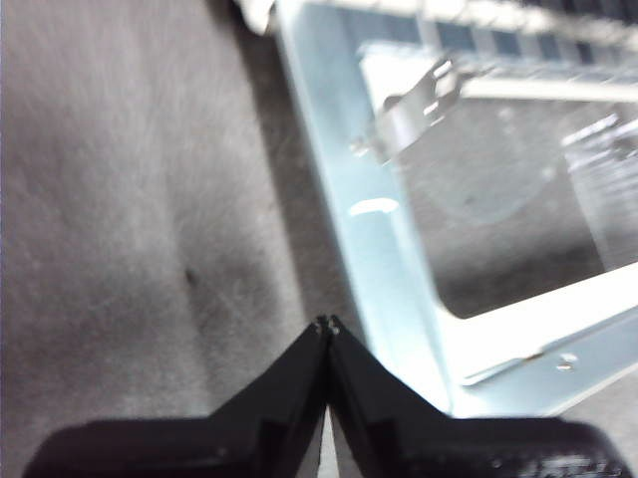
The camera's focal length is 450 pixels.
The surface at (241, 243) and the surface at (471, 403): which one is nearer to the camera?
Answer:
the surface at (471, 403)
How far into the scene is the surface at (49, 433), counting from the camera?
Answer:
approx. 132 millimetres
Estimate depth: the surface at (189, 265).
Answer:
approx. 165 millimetres
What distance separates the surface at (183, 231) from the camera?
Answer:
approx. 168 millimetres
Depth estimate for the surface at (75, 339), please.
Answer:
approx. 143 millimetres
